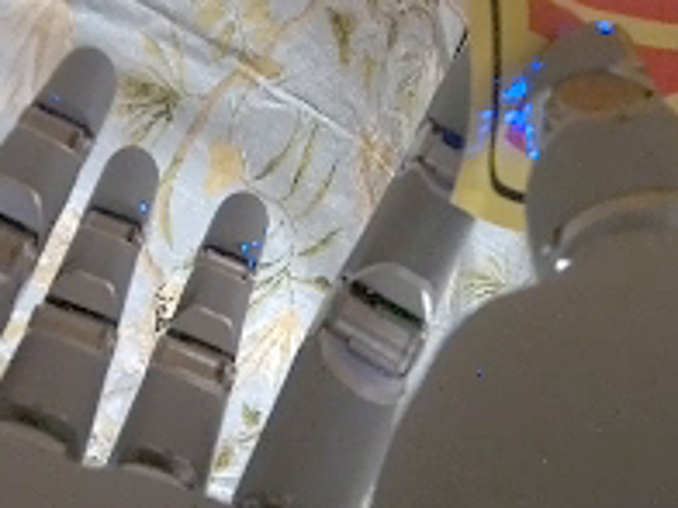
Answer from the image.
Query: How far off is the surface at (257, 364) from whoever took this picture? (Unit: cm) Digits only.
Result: 72.1
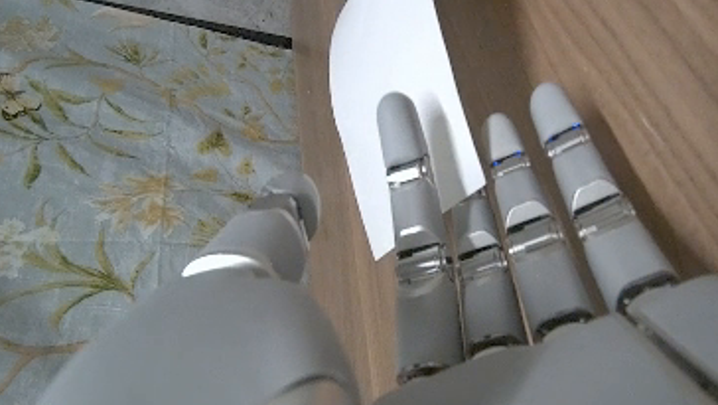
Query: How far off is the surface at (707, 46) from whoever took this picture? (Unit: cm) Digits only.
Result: 13.3
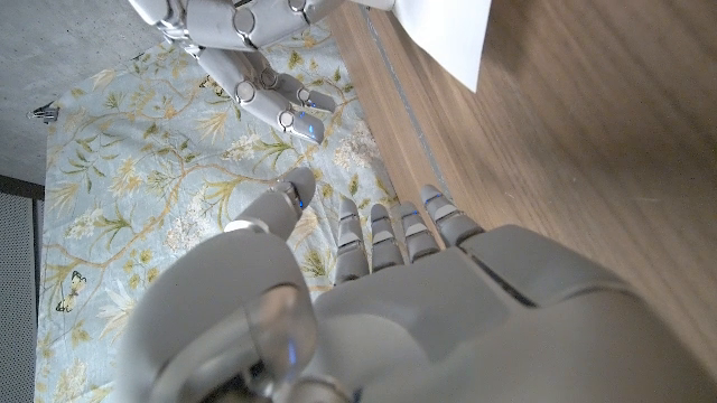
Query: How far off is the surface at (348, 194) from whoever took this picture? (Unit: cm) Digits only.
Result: 56.1
